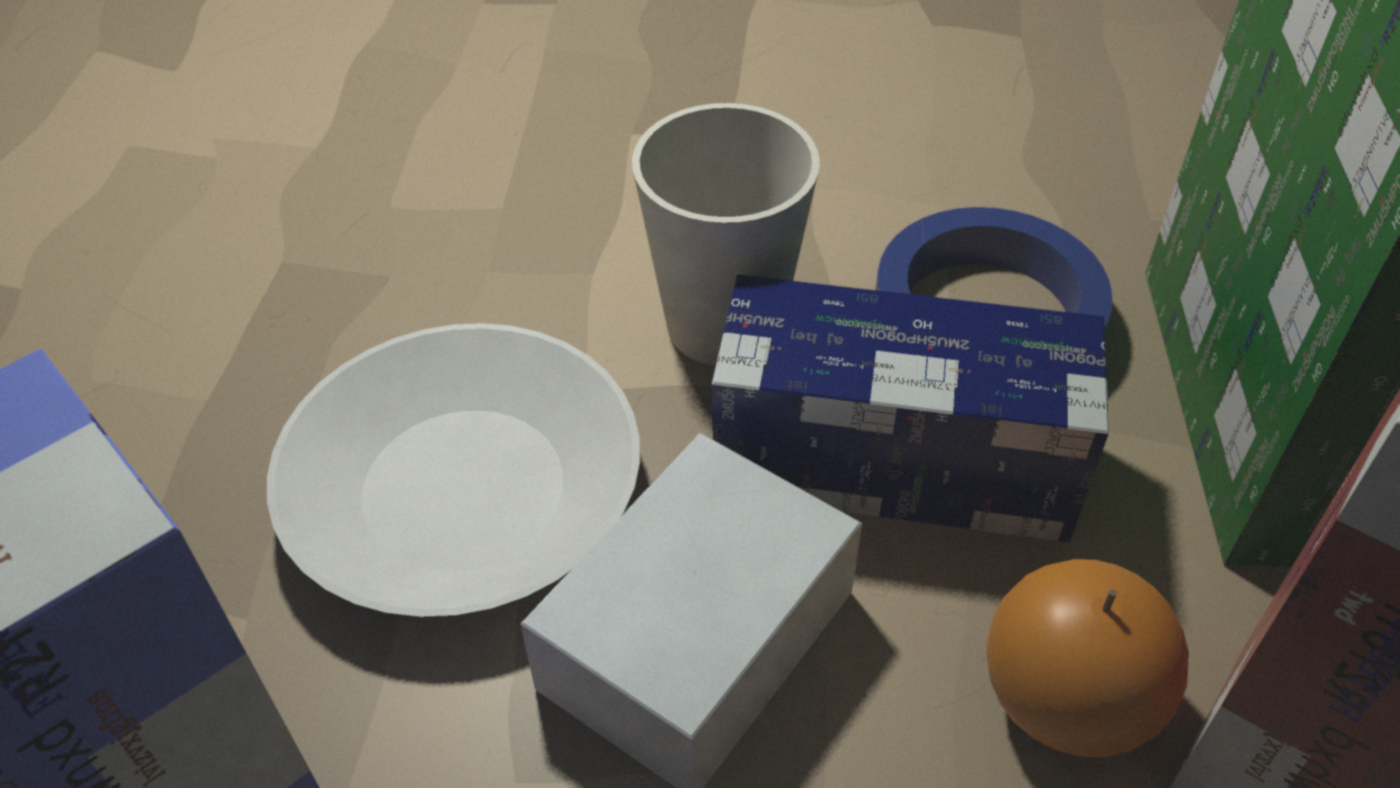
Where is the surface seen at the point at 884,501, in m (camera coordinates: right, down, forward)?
(0.072, 0.042, 0.507)

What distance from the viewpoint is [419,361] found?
55.0 cm

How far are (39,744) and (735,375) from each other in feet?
0.869

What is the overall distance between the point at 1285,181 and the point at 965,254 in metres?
0.176

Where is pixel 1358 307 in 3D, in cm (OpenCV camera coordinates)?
(20.1, -2.6, 39.4)

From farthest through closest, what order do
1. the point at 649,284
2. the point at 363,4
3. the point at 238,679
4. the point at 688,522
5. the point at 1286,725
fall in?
the point at 363,4, the point at 649,284, the point at 688,522, the point at 1286,725, the point at 238,679

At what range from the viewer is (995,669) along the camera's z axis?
1.421ft

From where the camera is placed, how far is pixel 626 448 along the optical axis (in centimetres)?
51.1

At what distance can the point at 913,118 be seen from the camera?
68.6cm

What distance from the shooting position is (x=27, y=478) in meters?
0.274

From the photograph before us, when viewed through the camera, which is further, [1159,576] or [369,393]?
[369,393]

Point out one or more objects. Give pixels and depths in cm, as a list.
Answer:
- box [916,403]: 46.4 cm
- plate [453,469]: 52.8 cm

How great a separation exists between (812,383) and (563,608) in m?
0.121

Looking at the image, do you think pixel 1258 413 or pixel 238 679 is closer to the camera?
pixel 238 679

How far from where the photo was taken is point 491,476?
1.725ft

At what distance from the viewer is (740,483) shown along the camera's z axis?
0.469 metres

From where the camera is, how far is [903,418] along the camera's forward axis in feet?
1.535

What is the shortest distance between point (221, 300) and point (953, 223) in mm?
341
